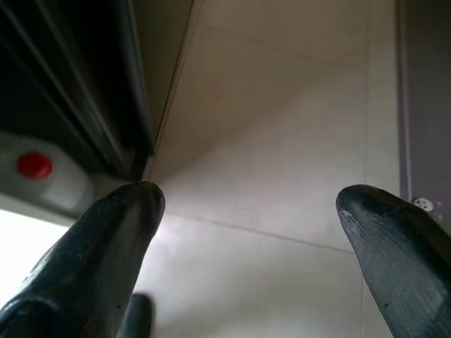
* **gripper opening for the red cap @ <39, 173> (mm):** 55
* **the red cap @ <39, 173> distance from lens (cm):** 44.9
